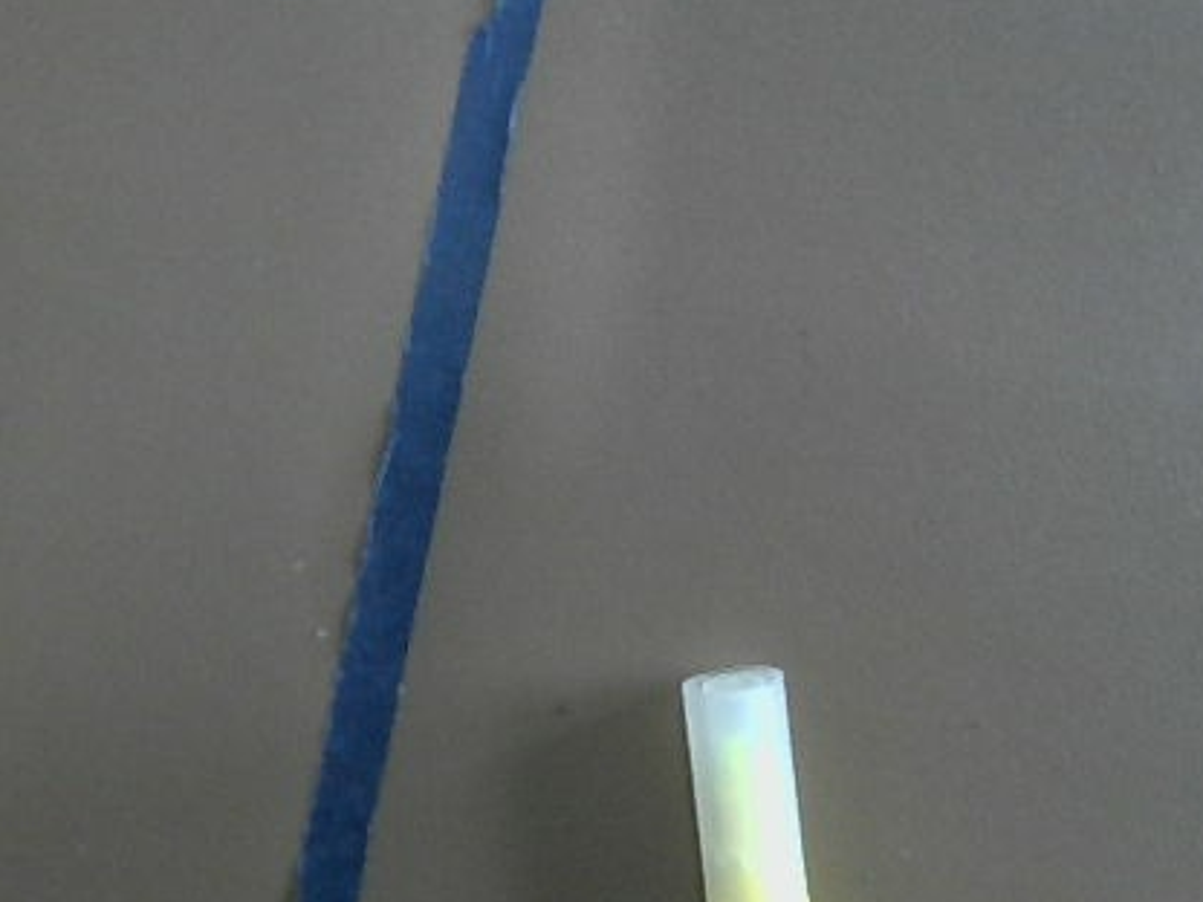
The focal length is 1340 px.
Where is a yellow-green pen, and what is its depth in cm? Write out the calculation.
Position in the image: (738, 738)
Opposite edges: (707, 891), (805, 880)
Size in the image = √((805 - 707)² + (891 - 880)²) = 99 px
Real size ≈ 1.5 cm
Depth = focal length · real size / size in the image = 1340 · 1.5 / 99 = 20.3 cm
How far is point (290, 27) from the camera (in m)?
0.206
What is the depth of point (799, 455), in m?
0.210
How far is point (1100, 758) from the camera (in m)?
0.213
